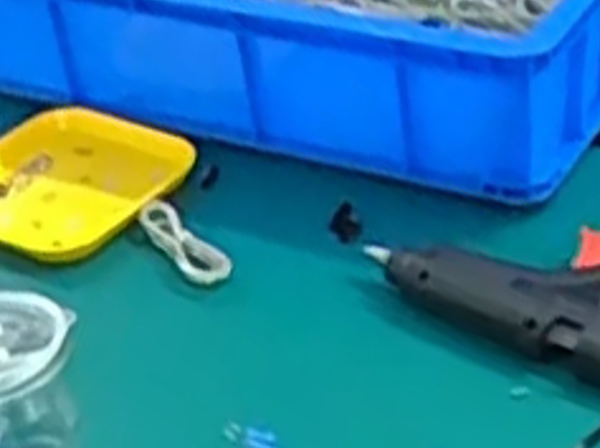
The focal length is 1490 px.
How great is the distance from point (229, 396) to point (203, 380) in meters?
0.020

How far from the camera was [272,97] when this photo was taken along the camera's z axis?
0.888 m

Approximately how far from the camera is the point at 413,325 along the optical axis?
766 mm

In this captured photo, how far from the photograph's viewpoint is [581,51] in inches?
31.69

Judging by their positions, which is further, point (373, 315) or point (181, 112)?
point (181, 112)

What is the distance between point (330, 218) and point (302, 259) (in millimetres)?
29

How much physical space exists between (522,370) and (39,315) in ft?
0.770

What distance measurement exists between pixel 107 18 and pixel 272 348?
0.273m

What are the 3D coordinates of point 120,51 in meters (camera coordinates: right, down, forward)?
(-0.114, -0.109, 0.949)

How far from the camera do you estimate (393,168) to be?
850 millimetres

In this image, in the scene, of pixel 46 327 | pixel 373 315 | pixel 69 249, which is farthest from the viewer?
pixel 69 249

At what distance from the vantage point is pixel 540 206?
2.680ft

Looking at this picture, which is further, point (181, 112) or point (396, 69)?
point (181, 112)

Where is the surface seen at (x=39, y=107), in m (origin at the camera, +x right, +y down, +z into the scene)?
(-0.175, -0.078, 1.002)

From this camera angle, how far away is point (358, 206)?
842mm

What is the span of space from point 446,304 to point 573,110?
143 mm

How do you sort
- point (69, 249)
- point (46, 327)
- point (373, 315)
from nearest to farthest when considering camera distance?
1. point (46, 327)
2. point (373, 315)
3. point (69, 249)

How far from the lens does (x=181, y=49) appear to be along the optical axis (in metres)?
0.916

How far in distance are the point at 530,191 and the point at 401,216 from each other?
73 millimetres

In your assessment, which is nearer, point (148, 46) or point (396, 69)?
point (396, 69)

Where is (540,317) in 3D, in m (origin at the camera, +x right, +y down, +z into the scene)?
(0.118, 0.046, 0.731)

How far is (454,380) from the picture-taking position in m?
0.734

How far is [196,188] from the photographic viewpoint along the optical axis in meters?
0.901
